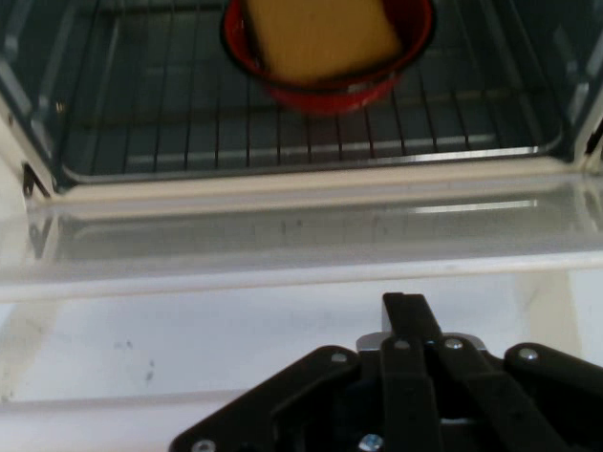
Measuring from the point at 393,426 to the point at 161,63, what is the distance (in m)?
0.459

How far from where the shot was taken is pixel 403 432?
0.099m

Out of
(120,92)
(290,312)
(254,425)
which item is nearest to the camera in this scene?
(254,425)

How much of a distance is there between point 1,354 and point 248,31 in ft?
0.929

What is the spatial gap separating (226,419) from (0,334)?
0.344m

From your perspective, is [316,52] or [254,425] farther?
[316,52]

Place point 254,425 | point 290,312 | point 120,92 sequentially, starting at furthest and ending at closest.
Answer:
point 120,92 → point 290,312 → point 254,425

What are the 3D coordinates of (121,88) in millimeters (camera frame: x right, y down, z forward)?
(-149, -114, 483)

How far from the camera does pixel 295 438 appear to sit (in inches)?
4.78

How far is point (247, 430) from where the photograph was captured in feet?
0.353

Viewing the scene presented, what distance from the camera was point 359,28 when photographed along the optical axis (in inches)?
16.48

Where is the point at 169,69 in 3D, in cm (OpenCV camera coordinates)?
(-11.3, -13.4, 49.8)

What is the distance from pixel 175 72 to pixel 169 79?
0.033 feet

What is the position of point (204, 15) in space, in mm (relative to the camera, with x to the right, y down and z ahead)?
(-88, -192, 532)

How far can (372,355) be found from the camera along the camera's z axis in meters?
0.141

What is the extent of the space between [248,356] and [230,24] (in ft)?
0.770

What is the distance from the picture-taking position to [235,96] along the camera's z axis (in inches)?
18.67

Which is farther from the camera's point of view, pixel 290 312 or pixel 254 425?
pixel 290 312

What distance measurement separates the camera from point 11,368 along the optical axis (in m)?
0.383

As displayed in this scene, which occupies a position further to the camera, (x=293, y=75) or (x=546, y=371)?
(x=293, y=75)

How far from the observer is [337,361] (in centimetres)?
13.2

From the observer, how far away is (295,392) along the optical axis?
12.0 cm

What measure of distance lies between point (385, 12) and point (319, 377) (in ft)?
1.180
